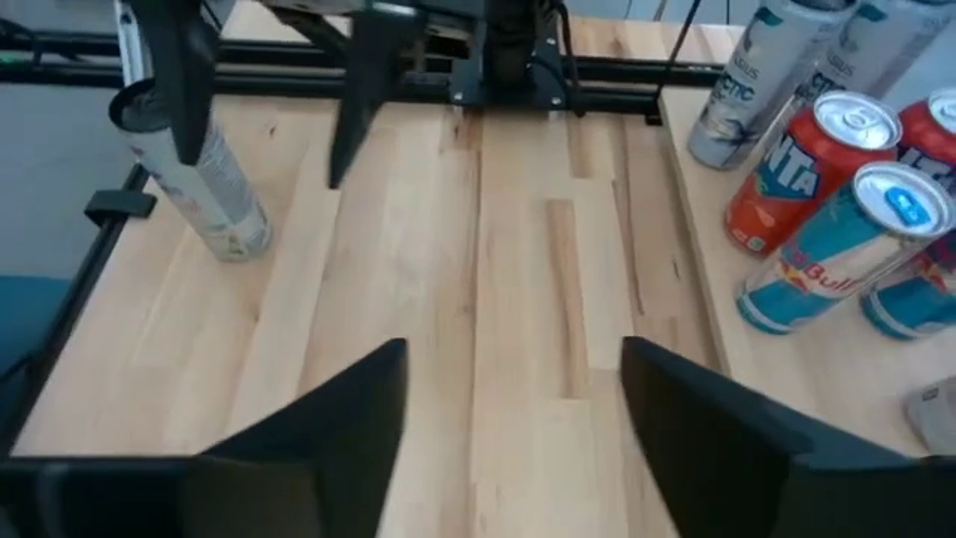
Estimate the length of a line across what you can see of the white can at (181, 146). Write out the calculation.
Physical span ≈ 15.7 cm
Edge pixels: (132, 85), (263, 250)
Span in pixels = √((263 − 132)² + (250 − 85)²) = 211 px
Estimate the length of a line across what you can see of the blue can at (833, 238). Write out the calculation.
Physical span ≈ 5.4 cm
Edge pixels: (816, 214), (866, 285)
Span in pixels = √((866 − 816)² + (285 − 214)²) = 87 px
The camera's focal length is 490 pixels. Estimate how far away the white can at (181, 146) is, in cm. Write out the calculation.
Distance from the camera = focal length × physical span ÷ span in pixels = 490 × 15.7 ÷ 211 = 36.5 cm
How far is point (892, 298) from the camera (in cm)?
35.3
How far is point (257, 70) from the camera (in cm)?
55.2
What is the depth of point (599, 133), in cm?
53.6
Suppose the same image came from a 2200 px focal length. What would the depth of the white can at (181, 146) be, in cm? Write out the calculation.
Distance from the camera = focal length × physical span ÷ span in pixels = 2200 × 15.7 ÷ 211 = 163.7 cm
